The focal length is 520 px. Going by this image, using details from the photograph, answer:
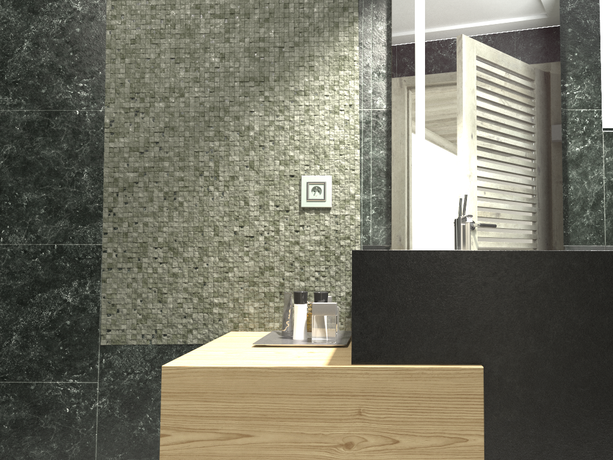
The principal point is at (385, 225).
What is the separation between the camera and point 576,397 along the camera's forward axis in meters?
1.47

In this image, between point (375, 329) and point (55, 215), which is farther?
point (55, 215)

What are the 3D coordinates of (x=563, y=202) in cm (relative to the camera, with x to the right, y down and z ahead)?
(72, -9, 211)

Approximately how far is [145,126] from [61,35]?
52cm

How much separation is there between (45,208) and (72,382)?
27.8 inches

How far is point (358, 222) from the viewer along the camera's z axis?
83.1 inches

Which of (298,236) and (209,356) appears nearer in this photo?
(209,356)

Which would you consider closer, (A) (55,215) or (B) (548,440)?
(B) (548,440)

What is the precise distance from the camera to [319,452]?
1437mm

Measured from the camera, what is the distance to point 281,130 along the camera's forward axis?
7.00 ft

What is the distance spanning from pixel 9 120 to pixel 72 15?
50 cm

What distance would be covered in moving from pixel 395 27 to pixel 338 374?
1.39 m

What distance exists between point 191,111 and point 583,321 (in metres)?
1.68

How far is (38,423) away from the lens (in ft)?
6.82

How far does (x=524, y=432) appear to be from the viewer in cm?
146

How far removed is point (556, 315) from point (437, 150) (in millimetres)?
864

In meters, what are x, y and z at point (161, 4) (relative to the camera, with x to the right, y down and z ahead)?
(-0.92, -0.92, 2.16)

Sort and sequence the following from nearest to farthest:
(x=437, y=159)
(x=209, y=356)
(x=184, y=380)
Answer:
(x=184, y=380) < (x=209, y=356) < (x=437, y=159)

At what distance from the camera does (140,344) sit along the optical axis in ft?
6.86

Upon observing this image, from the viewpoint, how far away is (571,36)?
2151 millimetres

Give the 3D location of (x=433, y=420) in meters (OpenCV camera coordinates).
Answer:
(0.13, 0.54, 1.44)

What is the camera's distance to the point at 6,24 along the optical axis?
2166 millimetres

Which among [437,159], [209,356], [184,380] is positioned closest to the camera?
[184,380]
